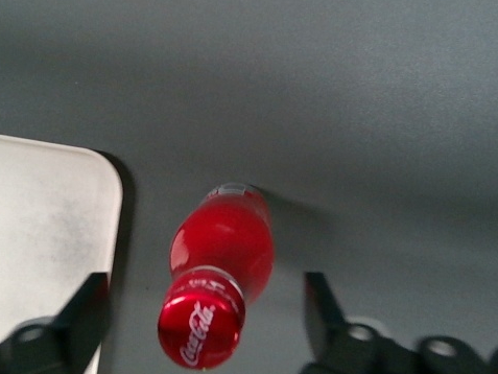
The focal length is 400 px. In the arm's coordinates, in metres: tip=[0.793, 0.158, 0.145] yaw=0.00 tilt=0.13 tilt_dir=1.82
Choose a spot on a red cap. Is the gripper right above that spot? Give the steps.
Red cap: pixel (202, 327)
Where the gripper would land: (201, 286)
Error right in the picture ~ 0.004 m
Error up in the picture ~ 0.003 m
Picture right, in the arm's axes = (cos(yaw), sin(yaw)) = (cos(0.00), sin(0.00)) = (1.000, 0.000)
Picture up, in the arm's axes = (-sin(yaw), cos(yaw)) = (0.000, 1.000)
Move = error right * picture right + error up * picture up = 0.004 * (1.000, 0.000) + 0.003 * (0.000, 1.000) = (0.004, 0.003) m
New position = tip + move = (0.793, 0.158) + (0.004, 0.003) = (0.797, 0.161) m
Distance to move = sqrt(0.004**2 + 0.003**2) = 0.005 m
Lined up (within 0.02 m)? 0.005 < 0.02, so yes
